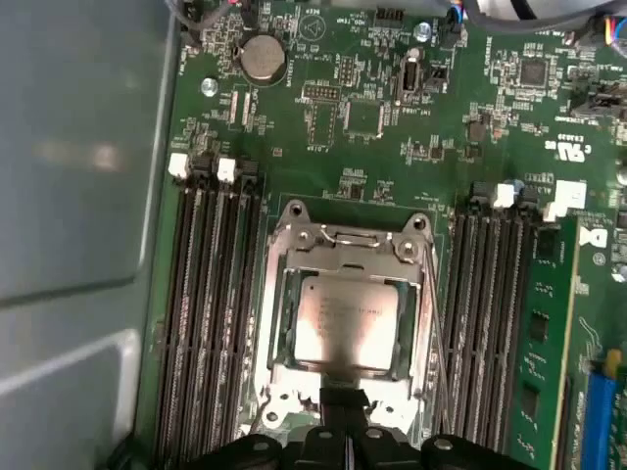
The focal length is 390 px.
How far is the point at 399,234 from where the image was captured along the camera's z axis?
0.556ft

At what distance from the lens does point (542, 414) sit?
5.76 inches

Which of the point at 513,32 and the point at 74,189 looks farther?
the point at 513,32

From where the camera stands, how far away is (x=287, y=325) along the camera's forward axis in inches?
6.84

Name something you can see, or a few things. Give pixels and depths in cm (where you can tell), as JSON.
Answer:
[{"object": "thin wire lever", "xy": [436, 326]}, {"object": "cpu cover", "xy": [272, 295], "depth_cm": 17.4}, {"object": "green motherboard", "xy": [323, 147], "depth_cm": 17.6}]

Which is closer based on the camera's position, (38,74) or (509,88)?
(38,74)

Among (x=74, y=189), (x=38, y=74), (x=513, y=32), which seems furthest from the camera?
(x=513, y=32)

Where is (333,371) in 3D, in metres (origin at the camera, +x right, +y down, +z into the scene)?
(0.009, 0.057, 0.167)

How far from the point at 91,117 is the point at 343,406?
0.130 m

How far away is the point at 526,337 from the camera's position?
163 mm

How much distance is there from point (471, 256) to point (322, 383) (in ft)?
0.282

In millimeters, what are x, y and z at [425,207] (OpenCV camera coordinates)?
(50, -15, 174)

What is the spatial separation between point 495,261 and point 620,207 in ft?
0.205

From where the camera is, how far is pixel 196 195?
0.171m

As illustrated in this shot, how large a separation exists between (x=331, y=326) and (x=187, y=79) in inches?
5.14

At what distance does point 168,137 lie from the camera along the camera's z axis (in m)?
0.178

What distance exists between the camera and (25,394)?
11.5 cm

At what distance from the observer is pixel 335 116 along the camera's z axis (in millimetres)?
176
